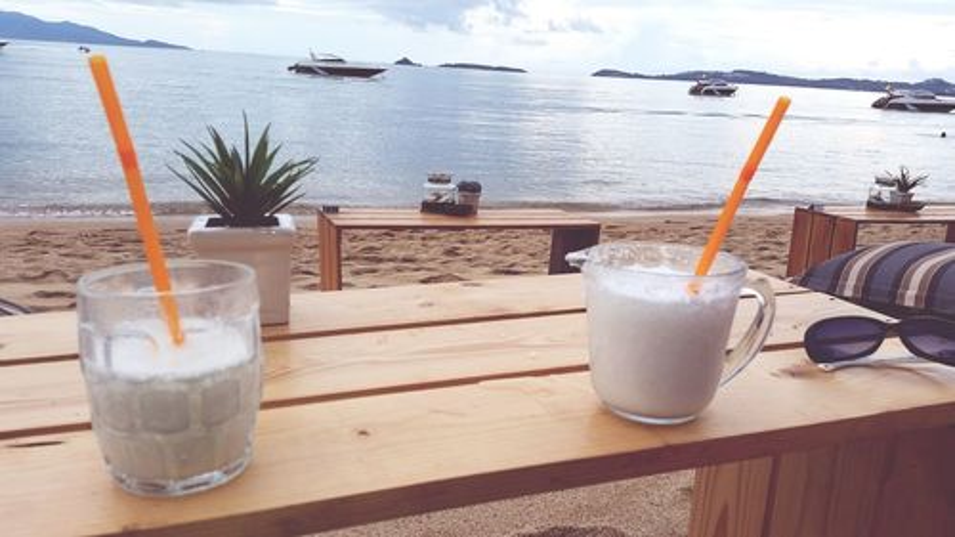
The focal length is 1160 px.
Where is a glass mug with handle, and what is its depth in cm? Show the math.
Position in the image: (665, 327)
Opposite edges: (568, 260), (742, 369)
Span in the image = sqrt((742 - 568)**2 + (369 - 260)**2) = 205 px
Real span ~ 11.7 cm
Depth = focal length * real span / span in the image = 1160 * 11.7 / 205 = 66.2 cm
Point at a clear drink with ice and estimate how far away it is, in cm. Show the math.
Position in the image: (170, 381)
Opposite edges: (170, 264), (178, 494)
Span in the image = sqrt((178 - 170)**2 + (494 - 264)**2) = 230 px
Real span ~ 11.5 cm
Depth = focal length * real span / span in the image = 1160 * 11.5 / 230 = 58.0 cm
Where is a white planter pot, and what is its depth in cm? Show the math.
Position in the image: (256, 257)
Opposite edges: (197, 216), (291, 289)
Span in the image = sqrt((291 - 197)**2 + (289 - 216)**2) = 119 px
Real span ~ 8.4 cm
Depth = focal length * real span / span in the image = 1160 * 8.4 / 119 = 81.9 cm
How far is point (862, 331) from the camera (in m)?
0.812
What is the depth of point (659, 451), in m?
0.659
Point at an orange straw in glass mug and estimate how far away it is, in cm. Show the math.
Position in the image: (136, 195)
Opposite edges: (98, 54), (178, 344)
Span in the image = sqrt((178 - 98)**2 + (344 - 54)**2) = 301 px
Real span ~ 15.2 cm
Depth = focal length * real span / span in the image = 1160 * 15.2 / 301 = 58.6 cm
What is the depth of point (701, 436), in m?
0.672
